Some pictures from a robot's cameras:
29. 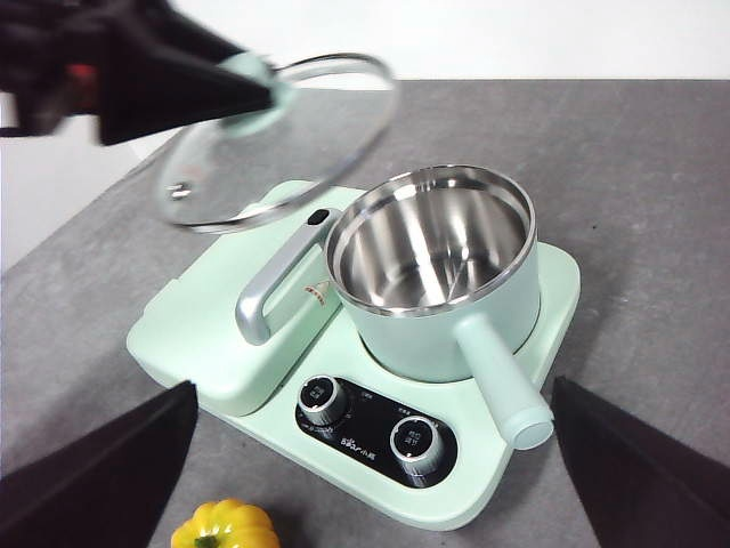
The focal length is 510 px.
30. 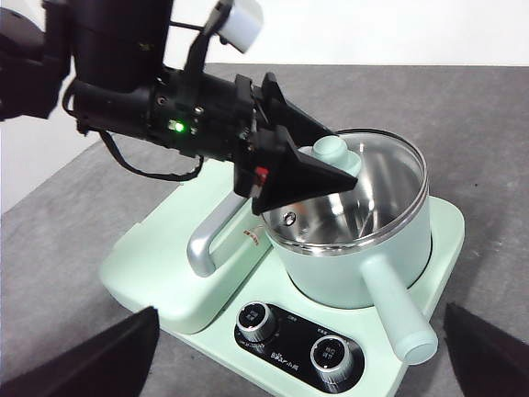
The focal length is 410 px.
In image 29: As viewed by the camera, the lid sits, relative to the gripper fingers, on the left.
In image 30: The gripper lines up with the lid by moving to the right.
